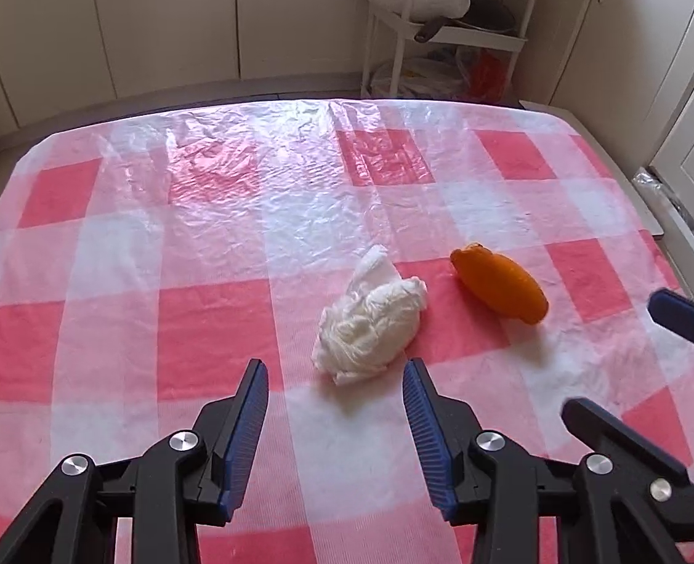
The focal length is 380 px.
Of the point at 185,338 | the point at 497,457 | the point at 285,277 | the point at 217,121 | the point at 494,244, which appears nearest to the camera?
the point at 497,457

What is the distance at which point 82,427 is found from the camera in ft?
0.400

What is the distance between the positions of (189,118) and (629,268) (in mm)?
326

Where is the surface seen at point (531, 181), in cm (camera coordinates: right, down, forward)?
(13.1, -7.0, 24.0)

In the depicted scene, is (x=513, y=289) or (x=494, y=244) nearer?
(x=513, y=289)

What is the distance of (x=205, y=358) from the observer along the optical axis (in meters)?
0.150

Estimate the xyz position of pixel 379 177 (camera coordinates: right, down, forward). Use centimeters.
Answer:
(2.0, -6.3, 22.2)

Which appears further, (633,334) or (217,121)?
(217,121)

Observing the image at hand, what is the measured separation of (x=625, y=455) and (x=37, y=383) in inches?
8.99

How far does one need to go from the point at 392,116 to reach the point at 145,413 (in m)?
0.247

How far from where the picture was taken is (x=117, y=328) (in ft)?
0.490

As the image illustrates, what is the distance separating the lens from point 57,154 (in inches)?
8.12

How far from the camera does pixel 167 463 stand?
0.068 m

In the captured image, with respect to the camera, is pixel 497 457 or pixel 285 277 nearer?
pixel 497 457

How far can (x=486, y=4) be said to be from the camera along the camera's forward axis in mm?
680

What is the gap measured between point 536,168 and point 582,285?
102mm

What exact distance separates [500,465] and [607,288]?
184 millimetres

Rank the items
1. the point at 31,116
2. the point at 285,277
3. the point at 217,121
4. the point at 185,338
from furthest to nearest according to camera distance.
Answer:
the point at 31,116, the point at 217,121, the point at 285,277, the point at 185,338

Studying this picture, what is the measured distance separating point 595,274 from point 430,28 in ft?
2.108

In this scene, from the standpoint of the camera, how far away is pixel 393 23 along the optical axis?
0.671 metres

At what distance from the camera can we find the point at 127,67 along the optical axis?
0.763 m

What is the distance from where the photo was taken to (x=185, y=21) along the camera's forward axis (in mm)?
711

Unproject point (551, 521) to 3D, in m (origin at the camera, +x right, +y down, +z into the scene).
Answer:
(0.089, 0.104, 0.122)
